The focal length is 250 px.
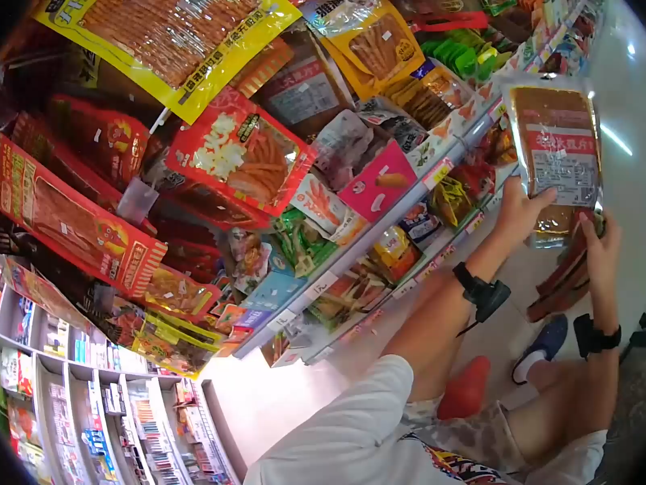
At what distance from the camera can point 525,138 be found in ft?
0.83

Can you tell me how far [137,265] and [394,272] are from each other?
0.71 meters

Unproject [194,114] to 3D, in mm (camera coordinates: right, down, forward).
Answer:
(-148, -145, 229)

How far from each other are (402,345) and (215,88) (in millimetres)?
451

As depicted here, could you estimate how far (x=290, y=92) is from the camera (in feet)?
1.44

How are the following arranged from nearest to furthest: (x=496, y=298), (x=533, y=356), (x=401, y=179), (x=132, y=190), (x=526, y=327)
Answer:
(x=132, y=190) → (x=496, y=298) → (x=401, y=179) → (x=533, y=356) → (x=526, y=327)

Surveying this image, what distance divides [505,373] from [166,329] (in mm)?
1231

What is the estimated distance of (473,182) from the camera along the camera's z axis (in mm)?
679

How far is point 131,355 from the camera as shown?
1.25 meters

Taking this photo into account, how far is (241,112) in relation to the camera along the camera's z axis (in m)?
0.34

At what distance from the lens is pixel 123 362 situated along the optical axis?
3.854 feet

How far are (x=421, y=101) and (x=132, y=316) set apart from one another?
83.1cm

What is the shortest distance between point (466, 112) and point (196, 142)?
562 mm

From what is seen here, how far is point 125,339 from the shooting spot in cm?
46.1

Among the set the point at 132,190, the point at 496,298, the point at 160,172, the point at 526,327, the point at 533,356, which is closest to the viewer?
the point at 132,190

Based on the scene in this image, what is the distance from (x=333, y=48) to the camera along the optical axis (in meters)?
0.34

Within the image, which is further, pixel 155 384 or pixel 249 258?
pixel 155 384

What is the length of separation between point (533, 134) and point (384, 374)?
418mm

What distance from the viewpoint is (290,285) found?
0.59 metres

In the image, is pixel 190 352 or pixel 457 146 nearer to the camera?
pixel 457 146

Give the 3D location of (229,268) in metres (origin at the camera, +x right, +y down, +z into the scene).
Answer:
(-0.261, 0.072, 0.657)

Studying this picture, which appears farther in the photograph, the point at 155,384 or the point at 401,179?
the point at 155,384

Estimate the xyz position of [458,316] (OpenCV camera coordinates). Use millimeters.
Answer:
(201, 112, 319)
